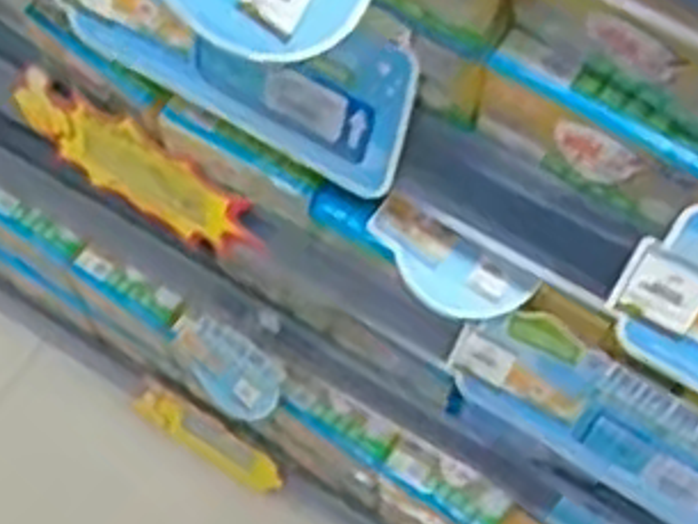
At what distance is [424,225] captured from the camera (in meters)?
0.723

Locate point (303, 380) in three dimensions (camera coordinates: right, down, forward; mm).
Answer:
(-40, 102, 1097)

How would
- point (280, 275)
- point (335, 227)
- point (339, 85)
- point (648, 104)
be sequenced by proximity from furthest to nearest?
1. point (280, 275)
2. point (335, 227)
3. point (339, 85)
4. point (648, 104)

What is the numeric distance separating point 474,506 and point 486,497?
1.3cm

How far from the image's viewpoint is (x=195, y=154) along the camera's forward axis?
780 mm

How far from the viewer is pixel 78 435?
4.801 feet

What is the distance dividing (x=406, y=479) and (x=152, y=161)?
398 mm

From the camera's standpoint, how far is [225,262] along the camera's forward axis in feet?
3.180

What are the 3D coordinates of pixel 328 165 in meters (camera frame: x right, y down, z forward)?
(-0.010, -0.047, 0.624)

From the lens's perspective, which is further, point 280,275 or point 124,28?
point 280,275

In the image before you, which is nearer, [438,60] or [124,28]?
[438,60]

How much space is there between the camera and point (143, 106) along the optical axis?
0.773m

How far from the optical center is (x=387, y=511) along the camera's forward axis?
1172 millimetres

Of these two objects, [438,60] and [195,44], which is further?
[195,44]

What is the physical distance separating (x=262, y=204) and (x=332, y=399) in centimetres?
34.7

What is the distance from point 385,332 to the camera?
935 millimetres

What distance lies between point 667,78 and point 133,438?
1117mm

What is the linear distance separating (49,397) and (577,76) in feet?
3.435

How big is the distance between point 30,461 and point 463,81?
1.040 m

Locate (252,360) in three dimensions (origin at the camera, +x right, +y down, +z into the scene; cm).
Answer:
(-7.8, 7.9, 103.0)

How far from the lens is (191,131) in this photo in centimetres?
76.8

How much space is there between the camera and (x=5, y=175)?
1136 mm

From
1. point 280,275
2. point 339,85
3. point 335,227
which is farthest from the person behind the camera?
point 280,275
